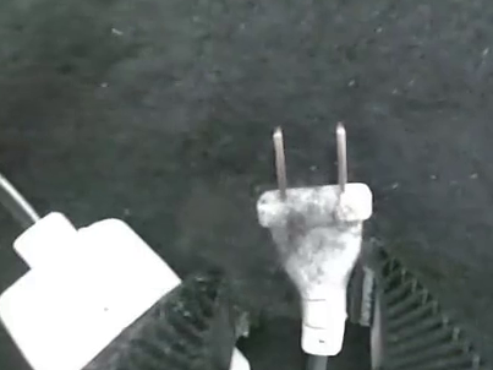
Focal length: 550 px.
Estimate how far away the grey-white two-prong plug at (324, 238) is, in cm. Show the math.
Actual span ≈ 2.3 cm
Opposite edges: (260, 224), (360, 247)
Apparent span = √((360 - 260)² + (247 - 224)²) = 103 px
Distance from the camera = focal length × actual span / apparent span = 550 × 2.3 / 103 = 12.3 cm
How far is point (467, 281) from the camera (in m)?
0.134
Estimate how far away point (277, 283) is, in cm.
13.1
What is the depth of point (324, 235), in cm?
12.0
